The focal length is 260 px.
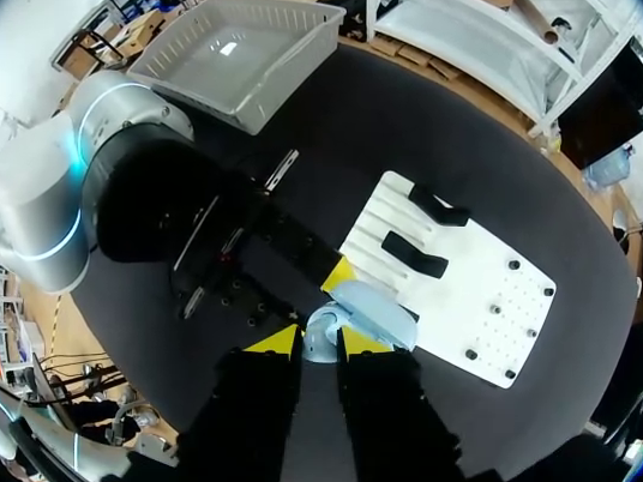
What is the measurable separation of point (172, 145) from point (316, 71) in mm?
323

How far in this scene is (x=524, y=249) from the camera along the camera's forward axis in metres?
0.255

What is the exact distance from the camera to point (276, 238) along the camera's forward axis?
137 mm

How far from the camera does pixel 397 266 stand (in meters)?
0.265

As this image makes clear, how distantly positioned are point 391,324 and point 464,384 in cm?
24.4

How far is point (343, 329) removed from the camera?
0.120m

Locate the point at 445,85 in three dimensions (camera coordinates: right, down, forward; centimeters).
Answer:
(68.2, -86.0, 108.7)

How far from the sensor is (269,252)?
28.6 centimetres

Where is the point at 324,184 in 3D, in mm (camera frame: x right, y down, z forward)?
(3, -67, 292)

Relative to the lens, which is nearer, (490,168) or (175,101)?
(490,168)

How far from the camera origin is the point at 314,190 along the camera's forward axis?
0.292 m

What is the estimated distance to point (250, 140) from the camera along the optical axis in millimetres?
313

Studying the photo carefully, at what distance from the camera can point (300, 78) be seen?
1.009 feet

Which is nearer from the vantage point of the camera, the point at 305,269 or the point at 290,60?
the point at 305,269

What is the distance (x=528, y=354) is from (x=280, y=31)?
0.655 m

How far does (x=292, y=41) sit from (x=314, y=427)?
1.937 feet

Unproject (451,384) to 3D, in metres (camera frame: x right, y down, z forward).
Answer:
(0.157, 0.176, 0.243)

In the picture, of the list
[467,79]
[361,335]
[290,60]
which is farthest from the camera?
[467,79]

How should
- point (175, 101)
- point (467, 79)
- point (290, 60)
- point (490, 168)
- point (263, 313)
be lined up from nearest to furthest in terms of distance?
point (263, 313) < point (290, 60) < point (490, 168) < point (175, 101) < point (467, 79)

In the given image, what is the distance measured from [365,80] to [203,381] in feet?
1.556

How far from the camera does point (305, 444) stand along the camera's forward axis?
24.9cm

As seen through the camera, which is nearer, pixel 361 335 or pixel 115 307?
pixel 361 335

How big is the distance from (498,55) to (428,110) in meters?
1.460
